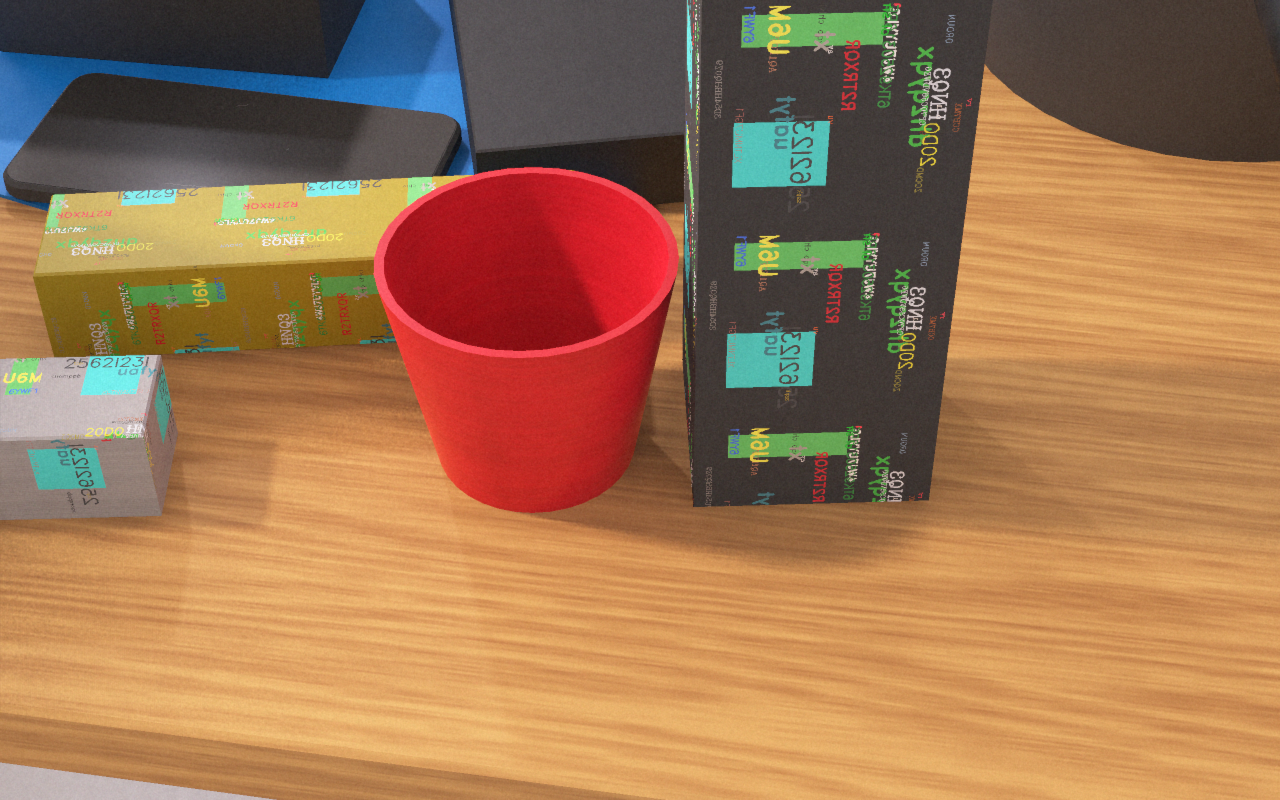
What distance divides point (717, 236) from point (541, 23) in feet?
0.81

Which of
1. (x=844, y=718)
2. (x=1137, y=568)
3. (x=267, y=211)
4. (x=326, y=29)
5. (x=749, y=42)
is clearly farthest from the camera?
(x=326, y=29)

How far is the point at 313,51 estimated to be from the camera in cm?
80.3

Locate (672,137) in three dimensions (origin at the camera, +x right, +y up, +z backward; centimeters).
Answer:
(1.2, 9.4, -72.9)

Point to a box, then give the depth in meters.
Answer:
(218, 267), 0.665 meters

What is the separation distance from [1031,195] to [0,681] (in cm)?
40.2

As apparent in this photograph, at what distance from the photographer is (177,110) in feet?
2.56

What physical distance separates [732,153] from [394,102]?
0.29 m

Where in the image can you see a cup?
(527, 295)

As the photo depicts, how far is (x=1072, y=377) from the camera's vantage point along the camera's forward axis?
68.0 centimetres

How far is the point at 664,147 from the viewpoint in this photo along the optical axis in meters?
0.73

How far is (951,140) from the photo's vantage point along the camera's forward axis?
54.4 centimetres

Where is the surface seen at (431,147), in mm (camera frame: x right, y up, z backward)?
(-78, 95, -762)

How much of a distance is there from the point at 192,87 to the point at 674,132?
19.9 centimetres

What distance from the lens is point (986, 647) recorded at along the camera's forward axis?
0.59 metres

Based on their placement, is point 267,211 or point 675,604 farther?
point 267,211

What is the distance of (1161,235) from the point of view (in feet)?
2.42

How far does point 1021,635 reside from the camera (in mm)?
597

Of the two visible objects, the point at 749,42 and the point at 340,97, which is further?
the point at 340,97
